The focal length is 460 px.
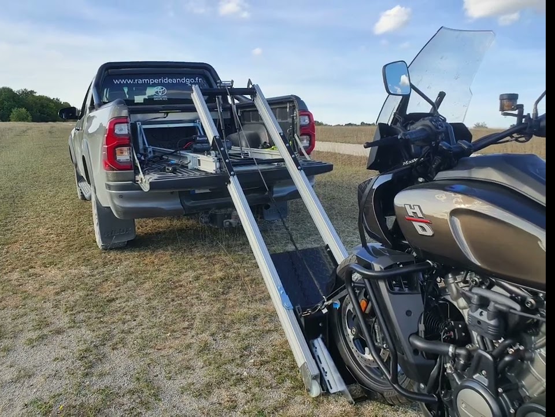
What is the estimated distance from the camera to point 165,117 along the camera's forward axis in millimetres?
4945

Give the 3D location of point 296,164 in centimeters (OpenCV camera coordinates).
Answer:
(15, -34, 360)

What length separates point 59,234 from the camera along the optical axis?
18.9 ft

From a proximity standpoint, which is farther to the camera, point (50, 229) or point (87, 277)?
point (50, 229)

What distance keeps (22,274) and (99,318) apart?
1.46m

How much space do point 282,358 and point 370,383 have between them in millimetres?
668

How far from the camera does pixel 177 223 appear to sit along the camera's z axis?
5991 mm

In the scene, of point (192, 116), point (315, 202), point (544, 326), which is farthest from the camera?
point (192, 116)

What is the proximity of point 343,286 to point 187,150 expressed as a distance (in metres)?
3.05

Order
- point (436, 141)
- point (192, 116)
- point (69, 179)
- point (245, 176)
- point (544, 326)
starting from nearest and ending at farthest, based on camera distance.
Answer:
point (544, 326)
point (436, 141)
point (245, 176)
point (192, 116)
point (69, 179)

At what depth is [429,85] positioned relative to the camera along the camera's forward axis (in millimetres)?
2204

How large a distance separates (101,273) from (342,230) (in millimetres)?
2808

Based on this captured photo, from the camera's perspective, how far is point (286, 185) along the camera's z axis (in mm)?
4550

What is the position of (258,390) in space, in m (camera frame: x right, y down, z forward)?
(-0.11, 1.00, 2.55)

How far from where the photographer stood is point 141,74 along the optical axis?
228 inches

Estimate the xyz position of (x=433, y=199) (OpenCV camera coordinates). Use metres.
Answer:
(0.61, -0.04, 1.82)

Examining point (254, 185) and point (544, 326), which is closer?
point (544, 326)

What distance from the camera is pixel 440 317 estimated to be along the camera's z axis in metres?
1.99

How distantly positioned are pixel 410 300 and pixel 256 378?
43.8 inches

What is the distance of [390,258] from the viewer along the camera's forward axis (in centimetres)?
212

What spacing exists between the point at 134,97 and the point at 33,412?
4.11 metres

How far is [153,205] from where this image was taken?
4.08m

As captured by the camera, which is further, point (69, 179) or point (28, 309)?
point (69, 179)
